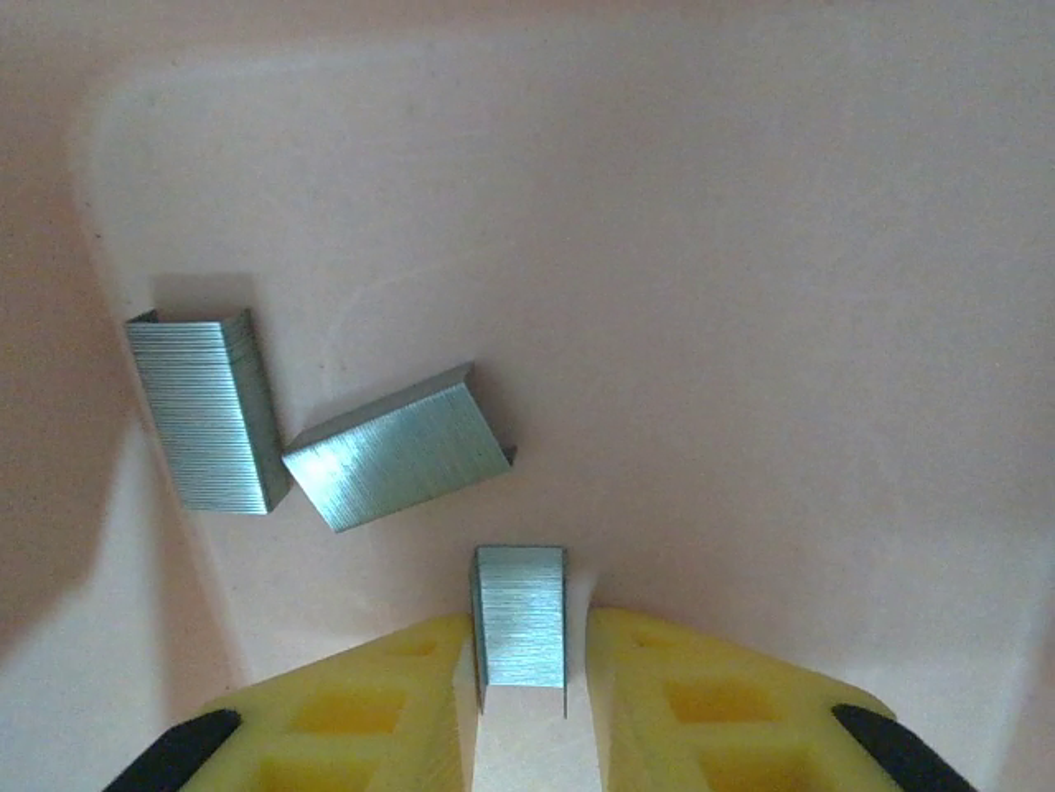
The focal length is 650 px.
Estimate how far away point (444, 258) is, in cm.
7.1
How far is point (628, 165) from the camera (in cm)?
6.5
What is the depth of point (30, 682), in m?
0.109
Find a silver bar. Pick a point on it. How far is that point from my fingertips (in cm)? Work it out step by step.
Where the fingertips would meet: pixel (537, 640), depth ≈ 9.3 cm
Silver bar: pixel (203, 375), depth ≈ 7.5 cm
Forward = object depth - fingertip depth = 7.5 - 9.3 = -1.8 cm
Right of the fingertips ≈ -3.9 cm
Down from the fingertips ≈ -3.8 cm
Straight-line distance = sqrt(forward^2 + right^2 + down^2) = sqrt((-1.8)^2 + (-3.9)^2 + (-3.8)^2) = 5.7 cm
